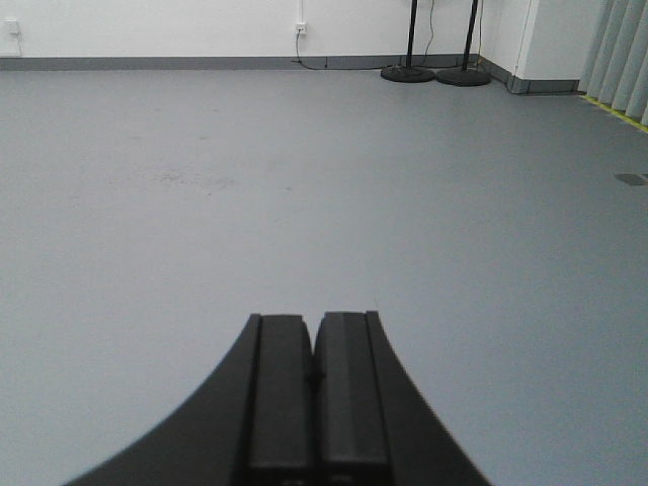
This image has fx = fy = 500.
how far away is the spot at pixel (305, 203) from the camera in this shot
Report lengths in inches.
Depth: 79.2 inches.
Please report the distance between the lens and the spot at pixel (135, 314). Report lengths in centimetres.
143.3 centimetres or so.
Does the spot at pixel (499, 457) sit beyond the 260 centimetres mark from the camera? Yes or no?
No
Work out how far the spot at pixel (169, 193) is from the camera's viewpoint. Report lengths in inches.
81.4 inches from the camera.
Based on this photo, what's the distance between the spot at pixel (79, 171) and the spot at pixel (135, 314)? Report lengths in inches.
~42.8 inches
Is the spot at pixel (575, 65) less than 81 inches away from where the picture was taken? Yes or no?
No
